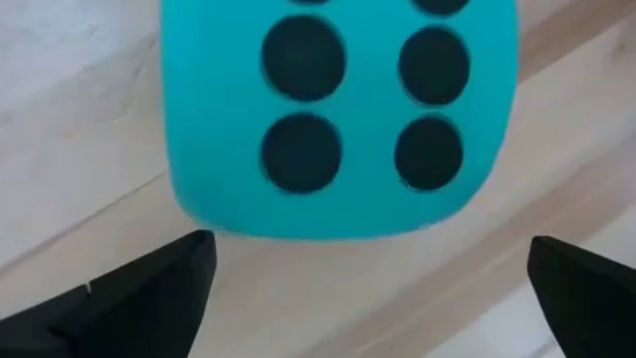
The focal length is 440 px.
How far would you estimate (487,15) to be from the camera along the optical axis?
94mm

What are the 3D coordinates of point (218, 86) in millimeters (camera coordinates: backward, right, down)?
(-83, -19, -18)

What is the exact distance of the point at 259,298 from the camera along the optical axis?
0.176 meters

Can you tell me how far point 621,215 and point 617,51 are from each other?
8.1 centimetres

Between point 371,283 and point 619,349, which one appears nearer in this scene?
point 619,349

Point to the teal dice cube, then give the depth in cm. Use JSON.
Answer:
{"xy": [336, 81], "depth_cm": 8.8}

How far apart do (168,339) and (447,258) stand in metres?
0.140

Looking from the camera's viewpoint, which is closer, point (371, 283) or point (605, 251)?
point (371, 283)

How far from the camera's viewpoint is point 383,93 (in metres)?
0.091

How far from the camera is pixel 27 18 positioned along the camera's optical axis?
0.462ft

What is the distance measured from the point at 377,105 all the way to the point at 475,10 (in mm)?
30

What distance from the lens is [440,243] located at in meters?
0.192

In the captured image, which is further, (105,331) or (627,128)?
(627,128)

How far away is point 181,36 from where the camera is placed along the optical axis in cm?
8.1

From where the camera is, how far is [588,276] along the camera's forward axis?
8.3 centimetres

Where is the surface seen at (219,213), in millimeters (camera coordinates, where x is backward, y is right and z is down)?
(-93, -21, 7)

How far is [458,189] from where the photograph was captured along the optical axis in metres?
0.101

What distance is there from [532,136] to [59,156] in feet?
0.622
